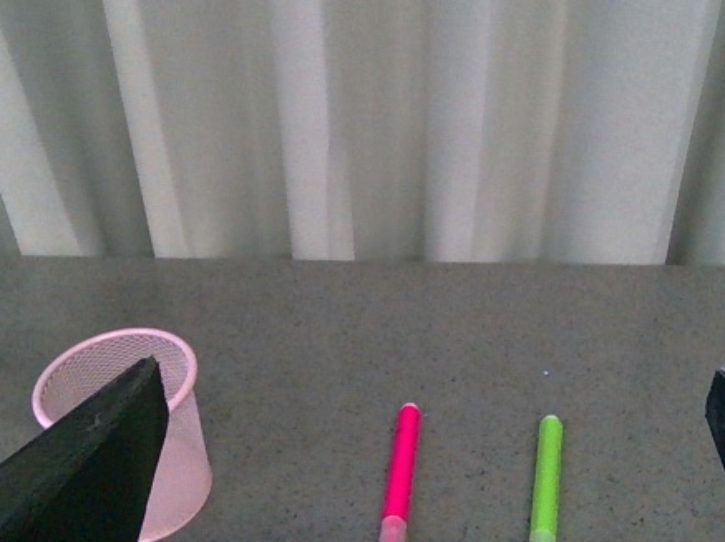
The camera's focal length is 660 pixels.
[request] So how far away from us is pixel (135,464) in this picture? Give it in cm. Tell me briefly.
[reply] The photo places pixel (135,464) at a depth of 9 cm.
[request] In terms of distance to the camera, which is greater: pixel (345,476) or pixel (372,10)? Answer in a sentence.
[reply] Depth comparison of pixel (345,476) and pixel (372,10): the farther is pixel (372,10).
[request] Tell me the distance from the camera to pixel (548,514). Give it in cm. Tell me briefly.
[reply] The range from the camera to pixel (548,514) is 39 cm.
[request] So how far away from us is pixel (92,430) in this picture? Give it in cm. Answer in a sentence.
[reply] From where the picture was taken, pixel (92,430) is about 8 cm away.
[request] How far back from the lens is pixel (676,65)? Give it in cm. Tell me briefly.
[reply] The z-distance from the camera to pixel (676,65) is 53 cm.
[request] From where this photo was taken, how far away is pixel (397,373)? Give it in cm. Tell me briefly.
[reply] The camera is separated from pixel (397,373) by 52 cm.
